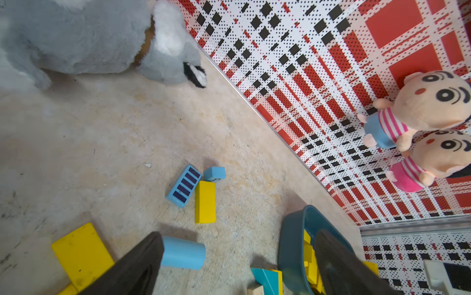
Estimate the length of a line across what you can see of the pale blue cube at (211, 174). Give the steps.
Actual span ~ 3.9 cm
Edge pixels: (203, 174), (225, 174)
Apparent span = 225 - 203 = 22 px
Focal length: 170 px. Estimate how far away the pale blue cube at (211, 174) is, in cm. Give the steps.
Depth = focal length * actual span / apparent span = 170 * 3.9 / 22 = 30.1 cm
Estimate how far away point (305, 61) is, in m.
0.432
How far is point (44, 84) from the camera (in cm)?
15.8
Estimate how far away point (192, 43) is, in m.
0.280
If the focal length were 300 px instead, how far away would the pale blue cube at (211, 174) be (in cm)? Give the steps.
Depth = focal length * actual span / apparent span = 300 * 3.9 / 22 = 53.2 cm
